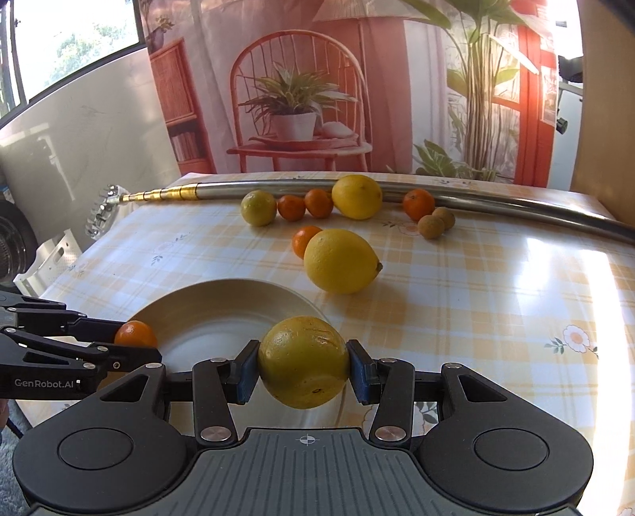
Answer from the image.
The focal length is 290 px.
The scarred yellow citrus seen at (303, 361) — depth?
4.6 inches.
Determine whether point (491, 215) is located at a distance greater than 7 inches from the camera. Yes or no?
Yes.
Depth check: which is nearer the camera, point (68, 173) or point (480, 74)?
Point (480, 74).
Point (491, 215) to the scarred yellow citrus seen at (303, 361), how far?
13.4 inches.
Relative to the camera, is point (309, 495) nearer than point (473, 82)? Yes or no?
Yes.
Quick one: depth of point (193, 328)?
9.6 inches.
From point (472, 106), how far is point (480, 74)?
3.6 inches.
